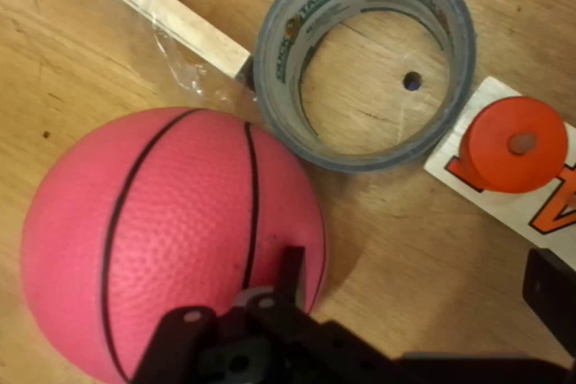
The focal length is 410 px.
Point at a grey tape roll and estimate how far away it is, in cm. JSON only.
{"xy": [300, 20], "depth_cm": 18.6}
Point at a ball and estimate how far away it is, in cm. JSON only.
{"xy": [172, 207], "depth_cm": 13.6}
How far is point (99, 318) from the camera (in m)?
0.131
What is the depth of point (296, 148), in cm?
17.8
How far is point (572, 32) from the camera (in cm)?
19.5
